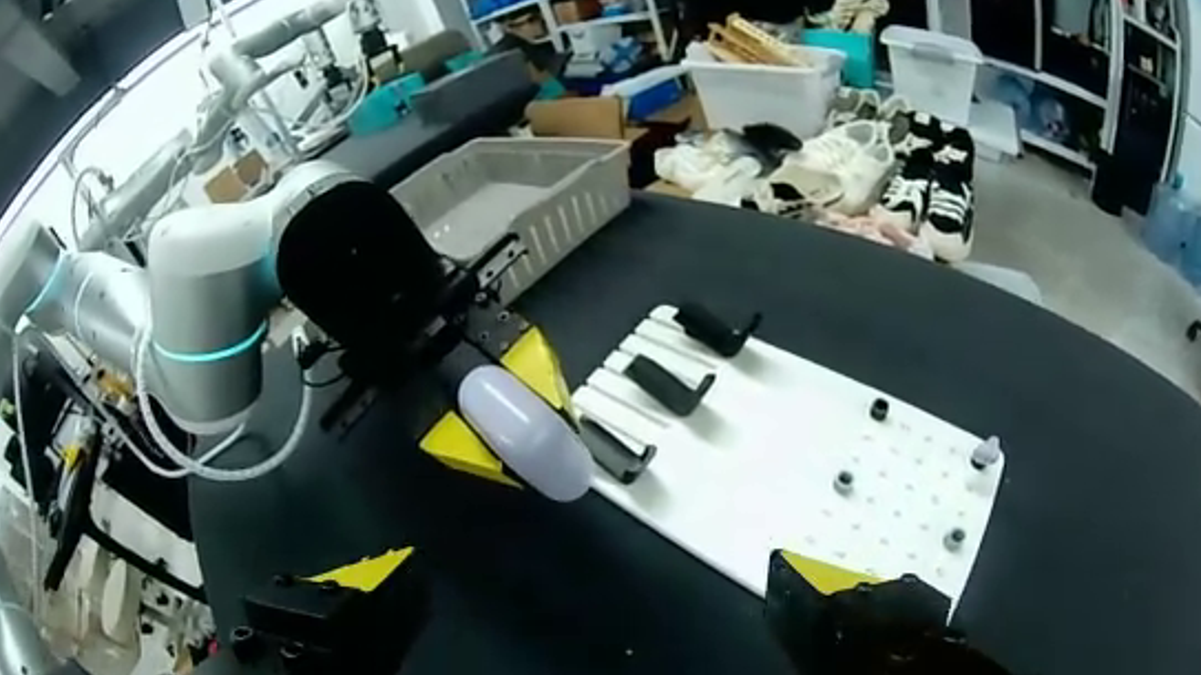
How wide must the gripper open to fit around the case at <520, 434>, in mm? I'd say 23 millimeters.
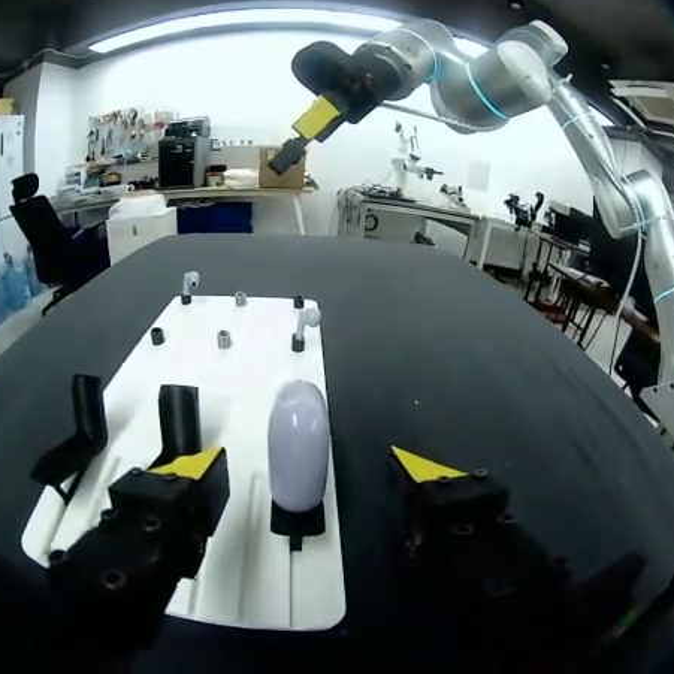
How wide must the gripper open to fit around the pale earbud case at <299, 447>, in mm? I'd say 22 millimeters.
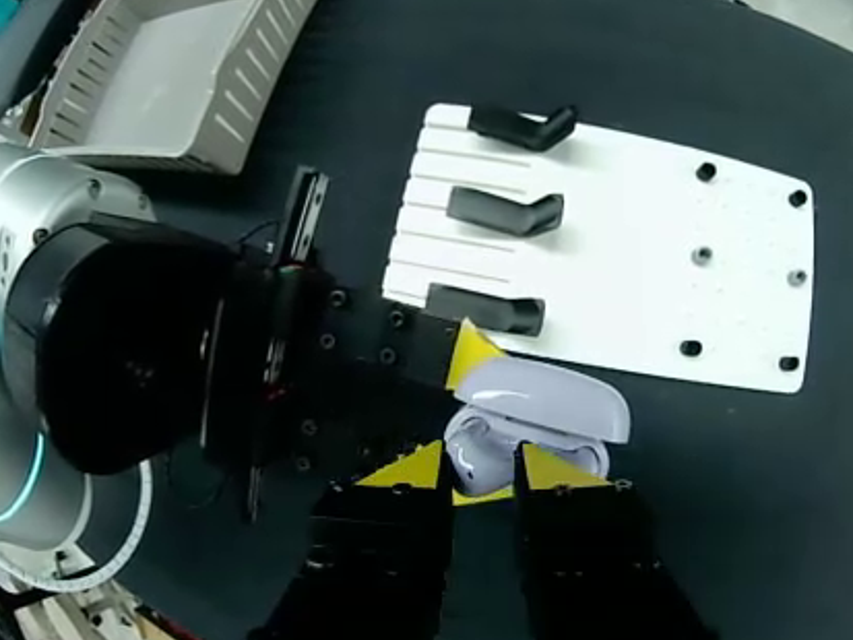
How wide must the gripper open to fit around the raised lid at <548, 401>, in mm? I'd say 16 millimeters.
